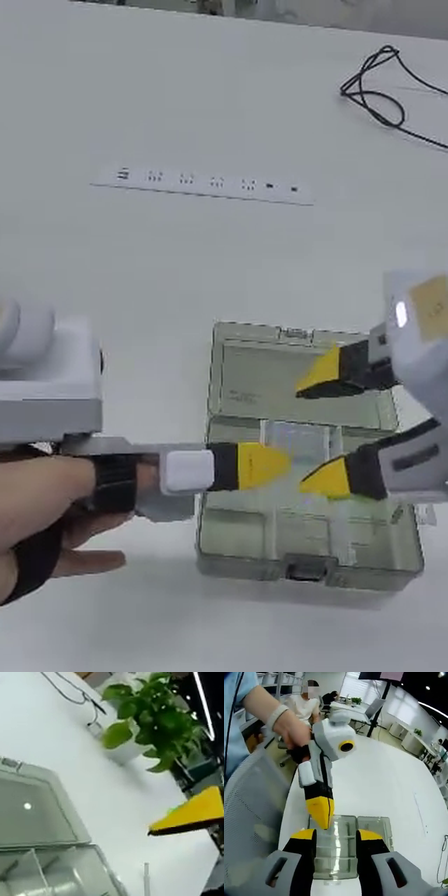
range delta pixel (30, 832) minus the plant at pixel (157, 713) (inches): -16.3
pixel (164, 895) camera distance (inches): 16.1
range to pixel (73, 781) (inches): 16.4
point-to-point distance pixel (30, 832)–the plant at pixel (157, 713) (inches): 20.8
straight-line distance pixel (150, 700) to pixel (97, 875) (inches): 21.2
